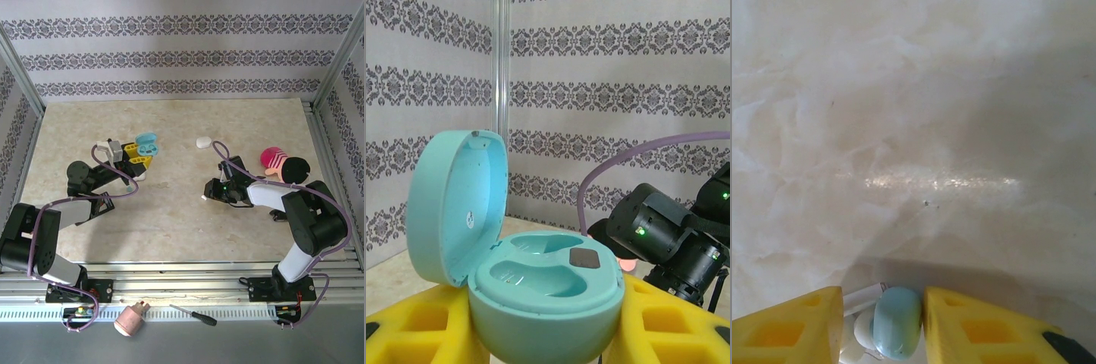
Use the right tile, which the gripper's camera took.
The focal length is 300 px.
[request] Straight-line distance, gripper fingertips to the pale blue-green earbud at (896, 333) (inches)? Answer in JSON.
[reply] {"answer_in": 0.4}
